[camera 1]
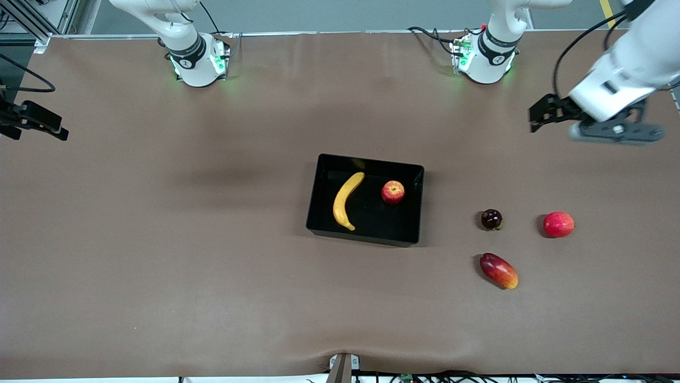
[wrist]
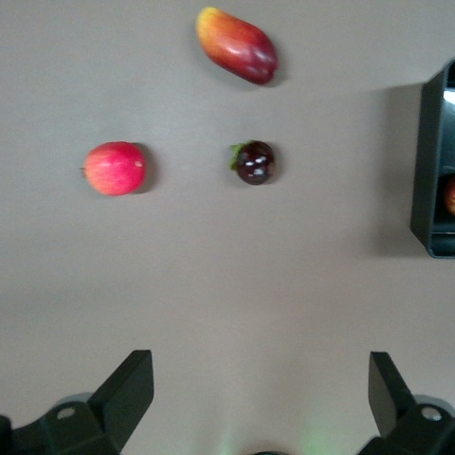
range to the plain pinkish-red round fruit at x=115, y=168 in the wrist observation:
493 millimeters
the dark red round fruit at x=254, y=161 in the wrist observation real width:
59 millimeters
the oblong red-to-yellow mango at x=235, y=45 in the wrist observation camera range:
460 millimeters
